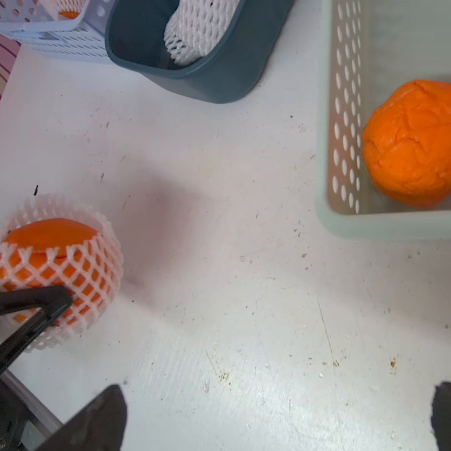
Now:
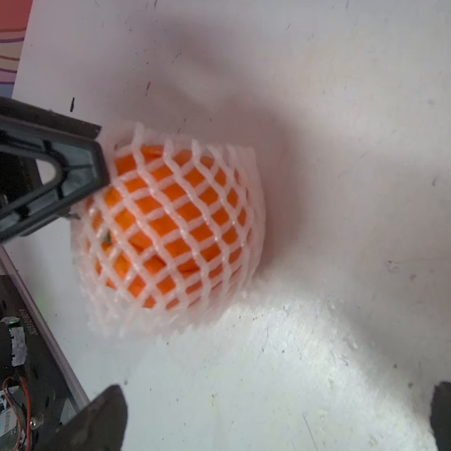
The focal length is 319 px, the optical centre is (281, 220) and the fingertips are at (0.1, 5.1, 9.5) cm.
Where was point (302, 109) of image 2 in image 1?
[198, 186]
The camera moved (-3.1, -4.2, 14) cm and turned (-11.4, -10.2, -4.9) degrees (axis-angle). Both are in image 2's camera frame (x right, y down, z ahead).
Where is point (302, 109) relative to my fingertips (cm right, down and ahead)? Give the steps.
In image 1: (198, 186)
Lens distortion: small
With the camera's turn undone = (198, 186) rotated by (11.4, 10.2, 4.9) degrees = (260, 117)
Disparity in x = 260 − 302 = -42 px
Pixels from centre = 260 − 281 = -21 px
Depth = (focal length × move right − pixels from centre × move ahead) ÷ disparity = (319 × (-3.1) − (-21) × 14) ÷ (-42) = (-988.9 − (-294)) ÷ (-42) = -694.9 ÷ (-42) = 16.5 cm
Right of the camera ≈ 1.1 cm
Down from the camera ≈ -5.4 cm
Offset = (right, down, depth) − fingertips = (1.1, -5.4, 16.5) − (0.1, 5.1, 9.5) = (1.0, -10.5, 7.0) cm
If I closed now, would that point be between the fingertips? no
